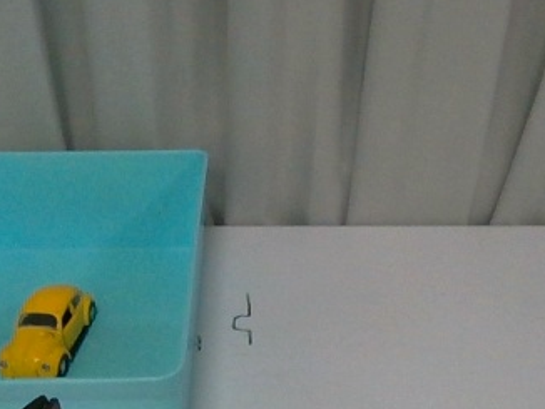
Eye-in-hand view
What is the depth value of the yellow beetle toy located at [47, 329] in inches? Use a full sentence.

The camera is separated from the yellow beetle toy located at [47, 329] by 17.8 inches.

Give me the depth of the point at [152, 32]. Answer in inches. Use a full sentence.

Relative to the camera, the point at [152, 32] sits at a depth of 21.9 inches.

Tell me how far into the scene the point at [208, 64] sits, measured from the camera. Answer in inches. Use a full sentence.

Along the camera's viewing axis, the point at [208, 64] is 22.7 inches out.

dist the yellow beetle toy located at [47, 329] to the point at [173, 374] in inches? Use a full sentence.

A straight line from the yellow beetle toy located at [47, 329] to the point at [173, 374] would be 6.5 inches long.

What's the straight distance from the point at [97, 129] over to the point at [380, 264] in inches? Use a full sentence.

Taking depth into account, the point at [97, 129] and the point at [380, 264] are 11.6 inches apart.

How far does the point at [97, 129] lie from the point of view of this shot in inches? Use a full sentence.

In camera coordinates, the point at [97, 129] has a depth of 23.8 inches.

